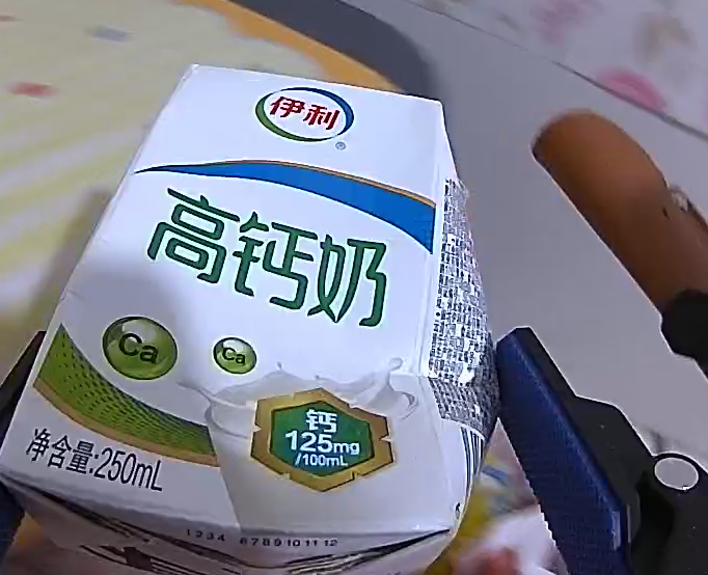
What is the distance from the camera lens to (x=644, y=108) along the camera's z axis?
1.897ft

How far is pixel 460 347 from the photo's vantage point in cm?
10.6

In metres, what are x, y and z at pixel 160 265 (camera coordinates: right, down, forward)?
(-0.032, -0.003, 0.103)

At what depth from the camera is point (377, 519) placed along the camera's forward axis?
83mm

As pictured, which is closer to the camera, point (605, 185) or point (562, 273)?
point (605, 185)

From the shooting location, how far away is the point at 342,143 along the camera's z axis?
129mm

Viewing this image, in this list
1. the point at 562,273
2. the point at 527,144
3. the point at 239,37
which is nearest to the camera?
the point at 239,37

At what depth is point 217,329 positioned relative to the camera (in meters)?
0.10

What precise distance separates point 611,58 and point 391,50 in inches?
12.00

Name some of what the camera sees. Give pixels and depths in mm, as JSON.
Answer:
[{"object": "white milk carton", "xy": [255, 319], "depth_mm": 100}, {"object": "sheath", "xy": [640, 215], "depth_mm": 174}]

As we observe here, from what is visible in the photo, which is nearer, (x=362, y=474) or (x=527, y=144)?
(x=362, y=474)

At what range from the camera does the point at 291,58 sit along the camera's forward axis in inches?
13.46

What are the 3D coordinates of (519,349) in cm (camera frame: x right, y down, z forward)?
(2.8, 1.1, 10.7)

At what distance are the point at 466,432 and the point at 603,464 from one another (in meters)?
0.02

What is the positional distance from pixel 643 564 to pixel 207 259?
0.08 m

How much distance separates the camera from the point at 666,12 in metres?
0.51

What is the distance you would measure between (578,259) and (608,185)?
1.876 ft

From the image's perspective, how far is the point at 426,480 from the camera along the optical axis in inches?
3.45
